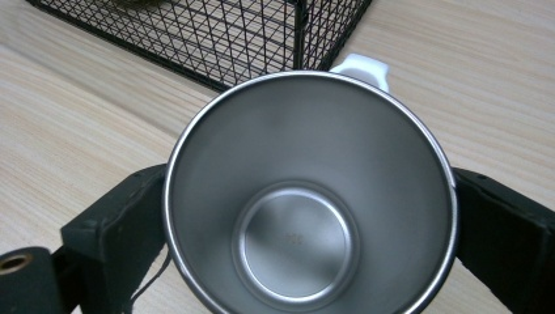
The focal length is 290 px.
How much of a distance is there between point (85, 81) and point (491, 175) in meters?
0.321

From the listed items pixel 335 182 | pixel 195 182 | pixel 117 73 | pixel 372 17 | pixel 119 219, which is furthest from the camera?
pixel 372 17

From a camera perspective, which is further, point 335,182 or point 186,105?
point 186,105

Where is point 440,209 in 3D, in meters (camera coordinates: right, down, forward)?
(0.048, 0.016, 0.083)

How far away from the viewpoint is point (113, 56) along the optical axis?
253 mm

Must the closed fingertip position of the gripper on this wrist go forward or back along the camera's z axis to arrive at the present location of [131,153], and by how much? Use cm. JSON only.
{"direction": "forward", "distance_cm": 9.4}

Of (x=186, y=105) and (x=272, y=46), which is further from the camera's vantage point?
(x=272, y=46)

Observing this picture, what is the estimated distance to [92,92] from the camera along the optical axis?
9.21 inches

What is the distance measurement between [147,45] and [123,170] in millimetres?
125

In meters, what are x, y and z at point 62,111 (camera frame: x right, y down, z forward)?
(-0.171, -0.036, 0.225)

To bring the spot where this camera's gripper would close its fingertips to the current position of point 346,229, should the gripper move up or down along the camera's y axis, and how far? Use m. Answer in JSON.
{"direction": "down", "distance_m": 0.023}

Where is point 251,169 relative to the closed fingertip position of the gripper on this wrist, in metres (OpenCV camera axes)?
(-0.019, -0.002, 0.000)

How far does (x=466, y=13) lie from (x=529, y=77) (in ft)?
0.280

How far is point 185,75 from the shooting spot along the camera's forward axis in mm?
237

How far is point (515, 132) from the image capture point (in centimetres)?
20.9

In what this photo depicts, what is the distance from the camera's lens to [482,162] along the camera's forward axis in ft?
0.648

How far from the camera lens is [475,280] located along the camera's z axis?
0.164 meters

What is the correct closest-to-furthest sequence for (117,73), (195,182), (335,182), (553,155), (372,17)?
1. (195,182)
2. (335,182)
3. (553,155)
4. (117,73)
5. (372,17)

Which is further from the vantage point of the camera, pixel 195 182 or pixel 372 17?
pixel 372 17

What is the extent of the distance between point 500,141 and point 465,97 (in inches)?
1.70

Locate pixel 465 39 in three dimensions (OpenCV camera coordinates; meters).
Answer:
(0.170, -0.105, 0.254)

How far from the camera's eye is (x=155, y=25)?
268mm

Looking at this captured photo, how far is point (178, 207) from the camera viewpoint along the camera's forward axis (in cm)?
8.6

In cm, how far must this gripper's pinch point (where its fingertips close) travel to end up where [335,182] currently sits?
1.7

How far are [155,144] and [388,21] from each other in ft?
0.771

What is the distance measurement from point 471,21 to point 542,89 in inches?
3.47

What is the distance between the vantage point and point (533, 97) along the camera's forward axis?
22.4 centimetres
